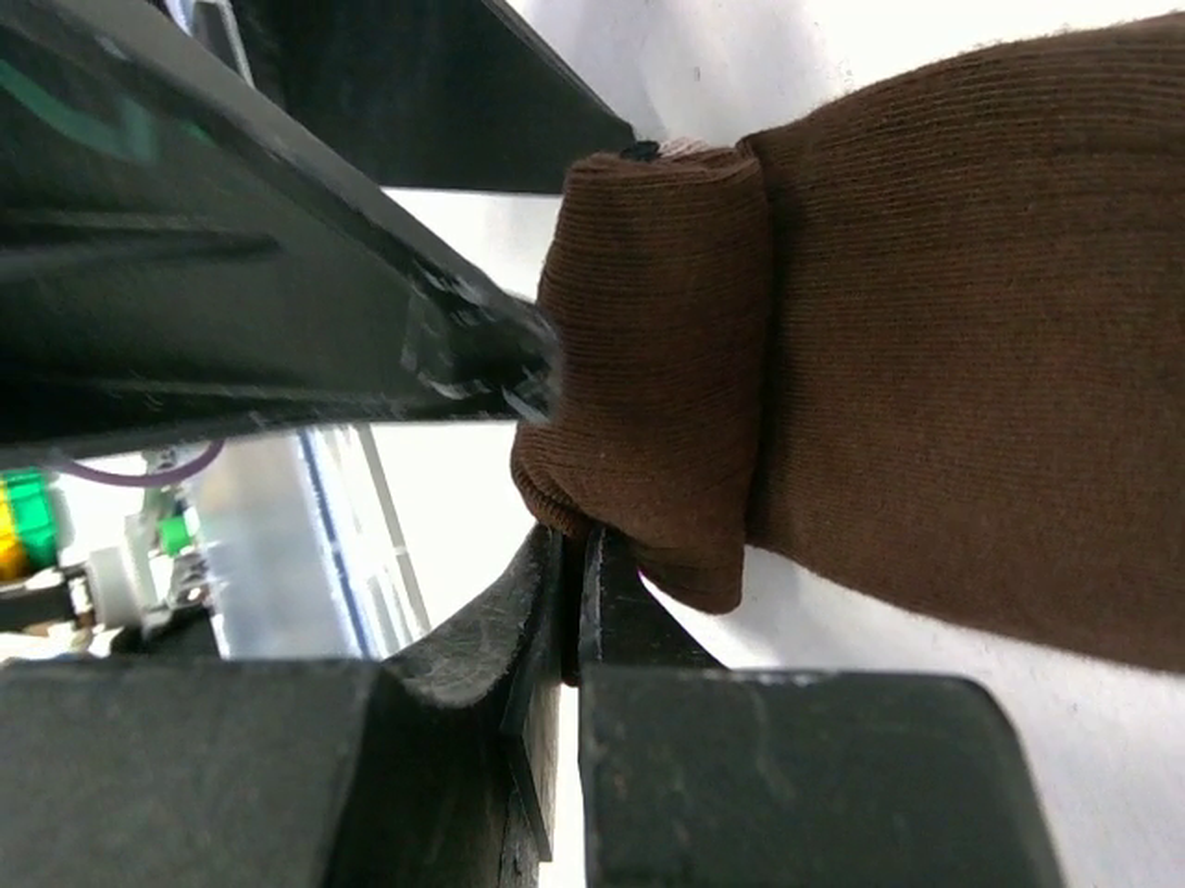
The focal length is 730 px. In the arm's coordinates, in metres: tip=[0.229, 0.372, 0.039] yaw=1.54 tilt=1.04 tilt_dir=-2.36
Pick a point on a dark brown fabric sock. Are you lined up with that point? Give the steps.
Dark brown fabric sock: at (972, 461)
Spot straight below the gripper: (655, 510)
Error right in the picture ≈ 0.068 m
Error up in the picture ≈ 0.026 m
Picture right, in the arm's axes = (cos(yaw), sin(yaw)) = (cos(1.54), sin(1.54)) = (0.031, 1.000)
Picture up, in the arm's axes = (-sin(yaw), cos(yaw)) = (-1.000, 0.031)
Move = error right × picture right + error up × picture up = 0.068 × (0.031, 1.000) + 0.026 × (-1.000, 0.031) = (-0.024, 0.069) m
New position = tip + move = (0.229, 0.372) + (-0.024, 0.069) = (0.205, 0.441) m
Distance to move = √((-0.024)² + 0.069²) = 0.073 m
Lined up (within 0.02 m)? 0.073 ≥ 0.02, so no
